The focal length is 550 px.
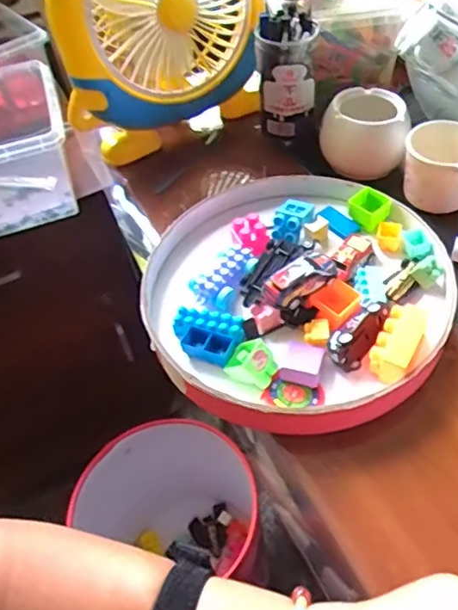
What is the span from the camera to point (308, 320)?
1.444 feet

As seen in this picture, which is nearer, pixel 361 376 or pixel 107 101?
pixel 361 376

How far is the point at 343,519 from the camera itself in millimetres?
372

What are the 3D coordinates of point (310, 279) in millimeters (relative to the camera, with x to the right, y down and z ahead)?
(65, -21, 433)

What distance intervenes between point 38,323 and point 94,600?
59.2 centimetres

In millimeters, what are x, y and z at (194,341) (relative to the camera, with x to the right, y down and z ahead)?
(-27, 29, 444)

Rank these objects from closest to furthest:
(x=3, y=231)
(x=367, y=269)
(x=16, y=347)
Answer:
(x=367, y=269) < (x=3, y=231) < (x=16, y=347)

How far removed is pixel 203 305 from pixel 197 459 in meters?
0.664

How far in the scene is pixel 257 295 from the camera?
0.450m

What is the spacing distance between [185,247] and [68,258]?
268mm

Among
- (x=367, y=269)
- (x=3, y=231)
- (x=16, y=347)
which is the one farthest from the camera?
(x=16, y=347)

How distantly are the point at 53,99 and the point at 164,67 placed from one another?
126mm

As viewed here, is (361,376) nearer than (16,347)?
Yes

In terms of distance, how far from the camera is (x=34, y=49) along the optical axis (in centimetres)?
69.7

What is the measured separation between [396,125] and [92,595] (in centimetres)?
49.5

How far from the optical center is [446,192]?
530mm

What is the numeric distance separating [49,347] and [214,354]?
53.2cm

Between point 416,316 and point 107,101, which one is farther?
point 107,101

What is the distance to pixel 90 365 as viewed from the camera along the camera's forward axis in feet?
3.250

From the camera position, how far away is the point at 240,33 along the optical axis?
611mm

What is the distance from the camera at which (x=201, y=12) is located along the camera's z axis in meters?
0.603

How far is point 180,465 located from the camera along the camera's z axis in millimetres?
1057

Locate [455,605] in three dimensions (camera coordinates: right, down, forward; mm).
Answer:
(110, 144, 271)
